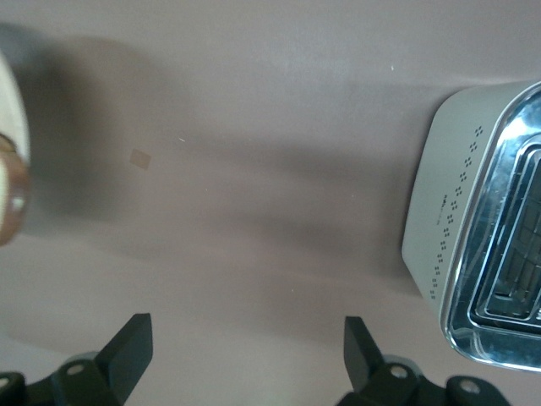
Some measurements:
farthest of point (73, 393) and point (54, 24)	point (54, 24)
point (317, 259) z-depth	48.4 centimetres
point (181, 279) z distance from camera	52.7 centimetres
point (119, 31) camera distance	43.0 centimetres
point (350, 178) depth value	44.3 centimetres
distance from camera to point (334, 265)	48.3 centimetres
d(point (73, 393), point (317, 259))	41.0 centimetres
